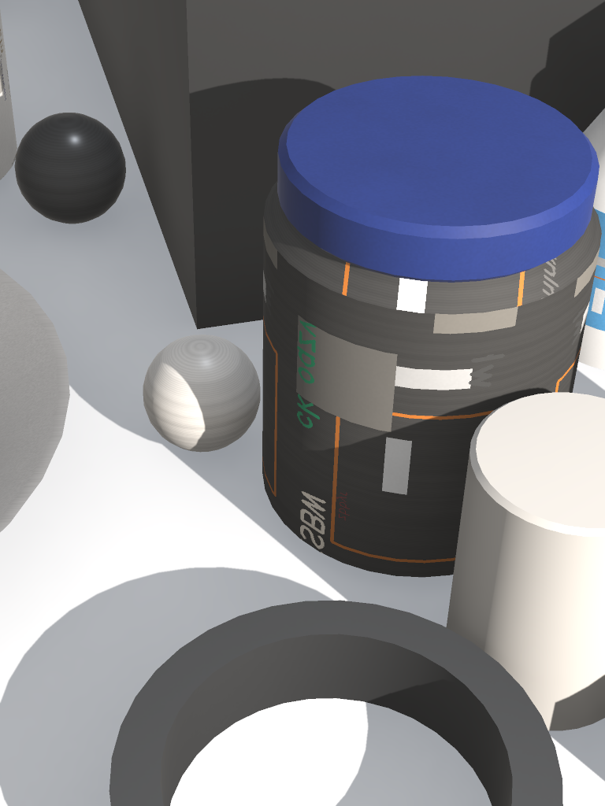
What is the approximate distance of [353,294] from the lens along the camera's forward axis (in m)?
0.316

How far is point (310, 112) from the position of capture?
343 mm

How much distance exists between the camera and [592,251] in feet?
1.088

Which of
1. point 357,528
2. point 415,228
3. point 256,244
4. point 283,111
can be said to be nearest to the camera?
point 415,228

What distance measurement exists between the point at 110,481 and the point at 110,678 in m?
0.073

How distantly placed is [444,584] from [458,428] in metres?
0.058

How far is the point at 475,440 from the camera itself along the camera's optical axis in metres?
0.315

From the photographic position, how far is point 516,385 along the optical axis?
13.06 inches

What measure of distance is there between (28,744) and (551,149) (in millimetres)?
190

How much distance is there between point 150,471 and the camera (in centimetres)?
40.6

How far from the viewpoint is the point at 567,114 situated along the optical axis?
447mm

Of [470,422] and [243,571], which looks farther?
[243,571]

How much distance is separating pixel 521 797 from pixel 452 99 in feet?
0.561

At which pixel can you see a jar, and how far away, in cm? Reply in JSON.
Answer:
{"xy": [414, 303], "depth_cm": 31.3}

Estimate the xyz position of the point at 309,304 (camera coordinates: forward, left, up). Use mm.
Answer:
(327, -2, 23)

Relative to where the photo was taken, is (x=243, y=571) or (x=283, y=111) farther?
(x=283, y=111)

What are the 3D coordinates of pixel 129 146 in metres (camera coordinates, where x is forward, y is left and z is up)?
(0.555, 0.070, 0.103)

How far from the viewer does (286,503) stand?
0.376 meters
